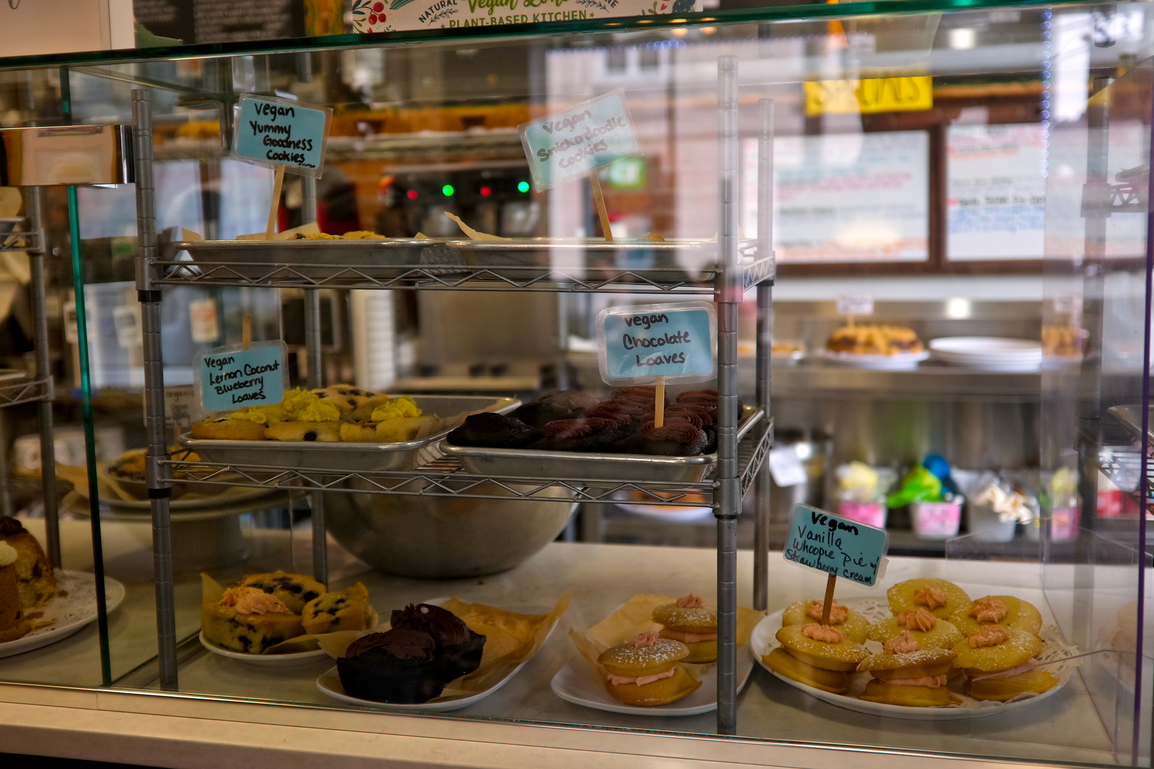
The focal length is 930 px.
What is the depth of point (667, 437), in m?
1.066
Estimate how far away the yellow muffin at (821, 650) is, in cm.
114.5
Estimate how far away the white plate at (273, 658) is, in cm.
127.1
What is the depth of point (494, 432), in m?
1.126
